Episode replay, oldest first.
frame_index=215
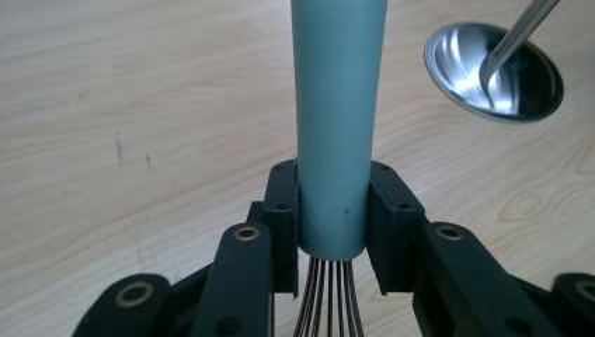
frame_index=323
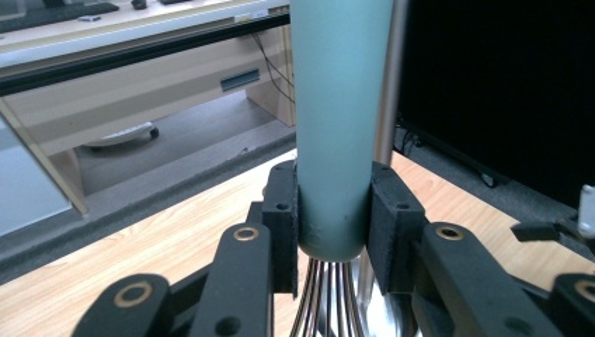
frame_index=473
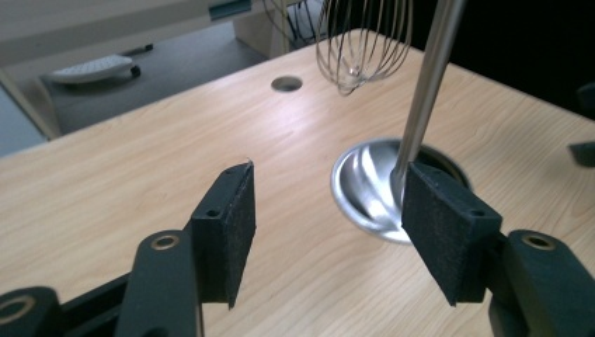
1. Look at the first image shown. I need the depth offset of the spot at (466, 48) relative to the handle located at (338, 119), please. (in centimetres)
~25.3 cm.
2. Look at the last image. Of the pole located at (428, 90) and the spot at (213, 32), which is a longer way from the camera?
The spot at (213, 32).
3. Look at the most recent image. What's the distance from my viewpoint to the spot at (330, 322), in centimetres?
~23.4 cm.
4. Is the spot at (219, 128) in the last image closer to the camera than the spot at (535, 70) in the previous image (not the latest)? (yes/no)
Yes.
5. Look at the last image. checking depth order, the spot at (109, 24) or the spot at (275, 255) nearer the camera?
The spot at (275, 255).
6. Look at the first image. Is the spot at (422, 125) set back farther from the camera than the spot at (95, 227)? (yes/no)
Yes.
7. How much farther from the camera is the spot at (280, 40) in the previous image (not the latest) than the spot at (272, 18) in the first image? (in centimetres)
117.2 cm.
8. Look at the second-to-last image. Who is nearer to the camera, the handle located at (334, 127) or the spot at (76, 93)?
The handle located at (334, 127).
